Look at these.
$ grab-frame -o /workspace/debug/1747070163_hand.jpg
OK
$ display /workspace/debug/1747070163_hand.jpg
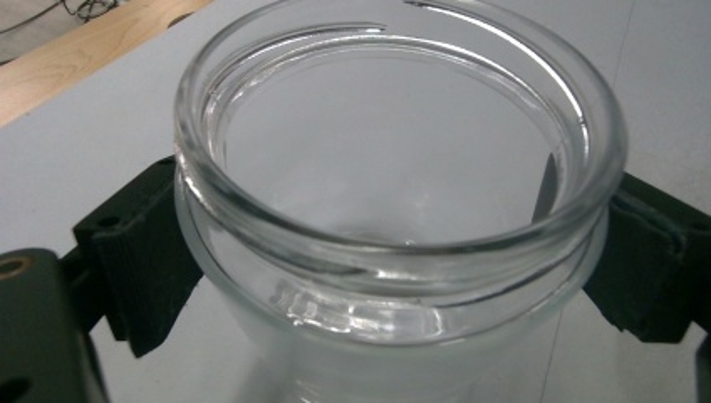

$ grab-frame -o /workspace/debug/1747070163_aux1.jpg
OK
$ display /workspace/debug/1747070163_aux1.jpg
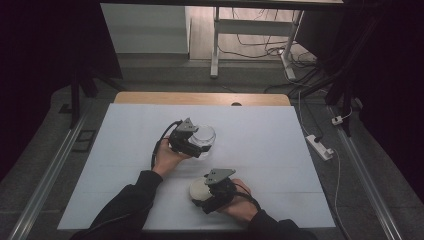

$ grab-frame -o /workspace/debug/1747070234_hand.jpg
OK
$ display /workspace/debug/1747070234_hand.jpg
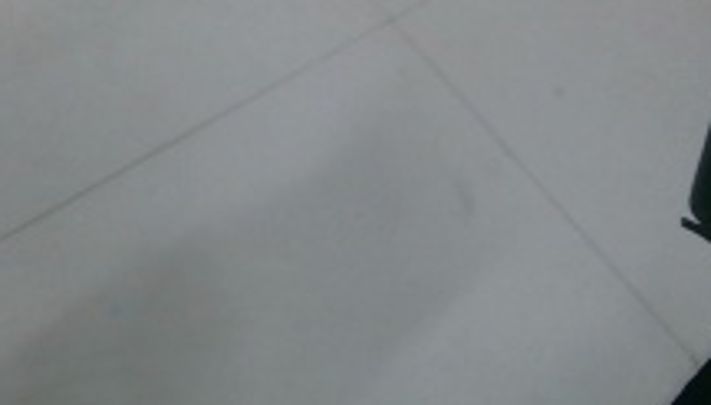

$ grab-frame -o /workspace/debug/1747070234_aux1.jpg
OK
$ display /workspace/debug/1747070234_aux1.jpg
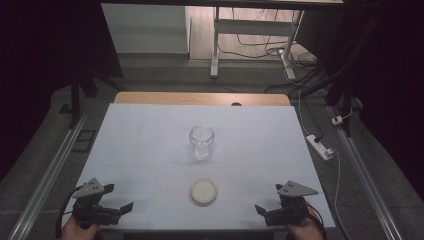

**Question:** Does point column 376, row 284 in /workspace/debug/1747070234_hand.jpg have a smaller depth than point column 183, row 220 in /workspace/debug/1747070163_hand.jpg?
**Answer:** no

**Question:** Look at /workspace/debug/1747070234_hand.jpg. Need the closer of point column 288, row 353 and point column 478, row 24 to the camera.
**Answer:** point column 288, row 353

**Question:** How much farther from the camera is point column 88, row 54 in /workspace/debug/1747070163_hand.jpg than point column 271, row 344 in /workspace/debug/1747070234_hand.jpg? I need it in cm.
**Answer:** 13.9 centimeters

